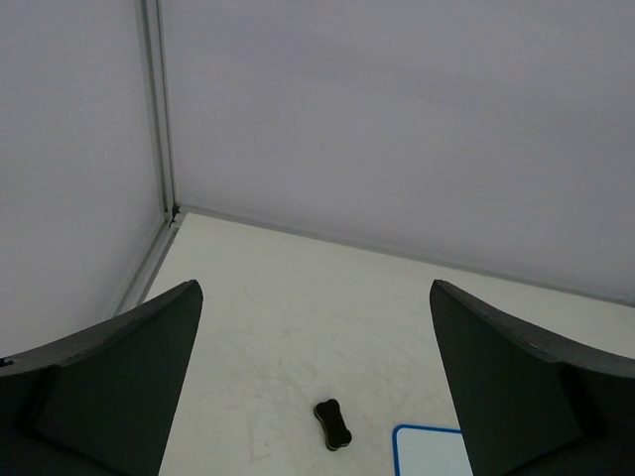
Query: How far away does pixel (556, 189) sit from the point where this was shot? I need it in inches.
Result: 29.6 inches
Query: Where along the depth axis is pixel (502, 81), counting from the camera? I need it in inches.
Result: 24.4 inches
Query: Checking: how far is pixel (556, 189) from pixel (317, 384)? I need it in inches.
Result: 23.1 inches
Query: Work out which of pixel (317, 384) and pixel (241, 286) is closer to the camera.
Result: Pixel (317, 384)
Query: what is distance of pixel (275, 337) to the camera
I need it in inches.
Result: 27.5 inches
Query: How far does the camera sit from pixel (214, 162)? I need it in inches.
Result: 30.8 inches
